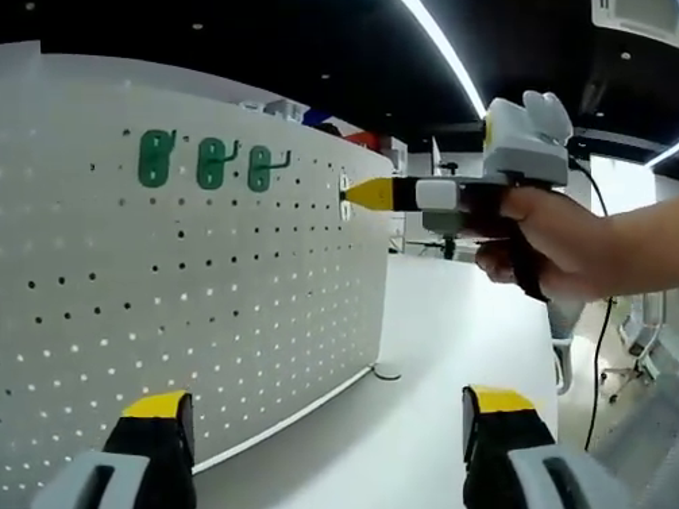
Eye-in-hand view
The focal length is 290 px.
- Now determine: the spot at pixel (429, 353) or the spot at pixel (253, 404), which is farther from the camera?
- the spot at pixel (429, 353)
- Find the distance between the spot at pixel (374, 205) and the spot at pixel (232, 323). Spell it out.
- seventeen centimetres
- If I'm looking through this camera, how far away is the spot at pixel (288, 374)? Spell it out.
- thirty-two centimetres
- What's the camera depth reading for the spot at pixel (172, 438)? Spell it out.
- six centimetres
